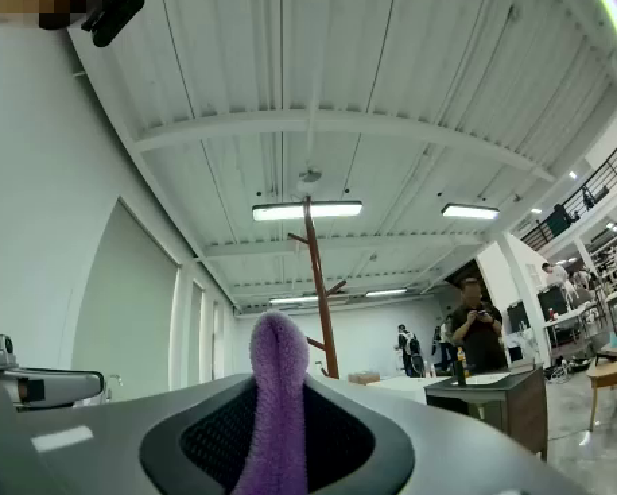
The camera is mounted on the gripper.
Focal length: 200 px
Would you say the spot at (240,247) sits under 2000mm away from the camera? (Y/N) N.
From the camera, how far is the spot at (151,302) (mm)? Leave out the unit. 1784
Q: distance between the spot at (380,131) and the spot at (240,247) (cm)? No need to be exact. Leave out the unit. 232
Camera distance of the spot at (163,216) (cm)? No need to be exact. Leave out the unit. 210
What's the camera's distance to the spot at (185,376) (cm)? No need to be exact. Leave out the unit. 191
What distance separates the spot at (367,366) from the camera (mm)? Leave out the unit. 4440
